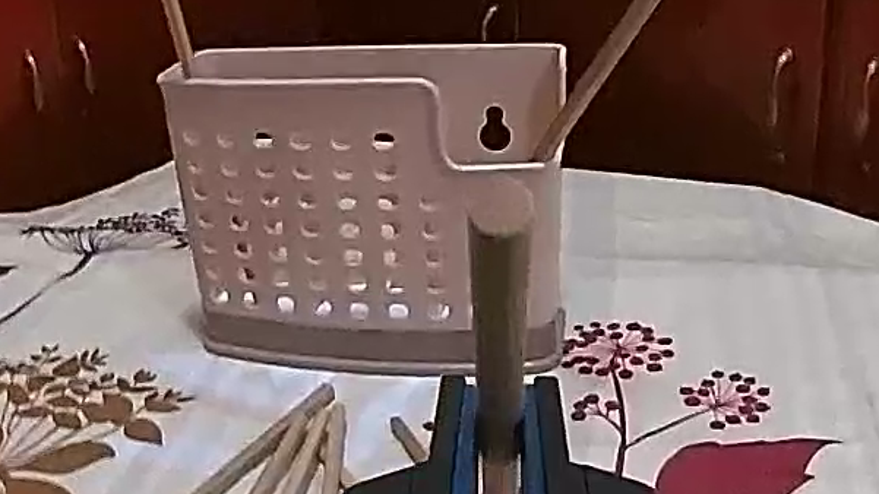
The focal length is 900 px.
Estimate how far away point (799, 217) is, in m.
0.628
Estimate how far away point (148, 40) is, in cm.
101.7
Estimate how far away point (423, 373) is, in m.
0.425
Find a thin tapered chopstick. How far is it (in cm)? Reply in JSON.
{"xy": [259, 450], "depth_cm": 36.3}
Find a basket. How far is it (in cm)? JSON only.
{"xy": [323, 167], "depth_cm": 39.4}
